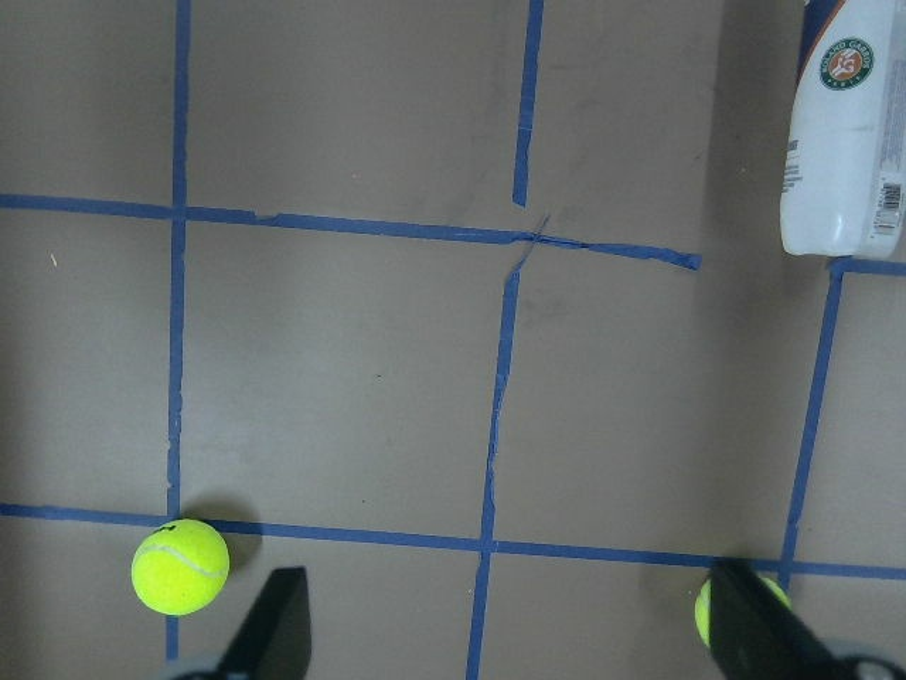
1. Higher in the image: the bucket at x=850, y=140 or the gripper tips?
the bucket at x=850, y=140
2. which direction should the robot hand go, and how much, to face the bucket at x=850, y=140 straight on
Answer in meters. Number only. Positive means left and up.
-0.227, 0.155
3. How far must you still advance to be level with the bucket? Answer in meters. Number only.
0.260
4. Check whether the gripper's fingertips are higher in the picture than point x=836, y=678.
yes
